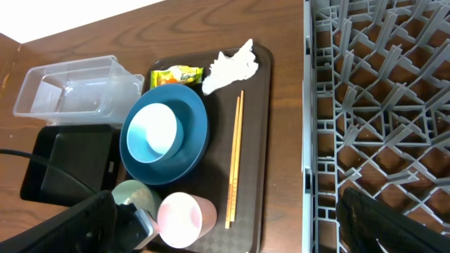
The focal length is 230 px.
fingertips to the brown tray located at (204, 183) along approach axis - 10.7in
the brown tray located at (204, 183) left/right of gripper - left
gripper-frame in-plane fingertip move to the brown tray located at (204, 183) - 1.4in left / 8.1in down
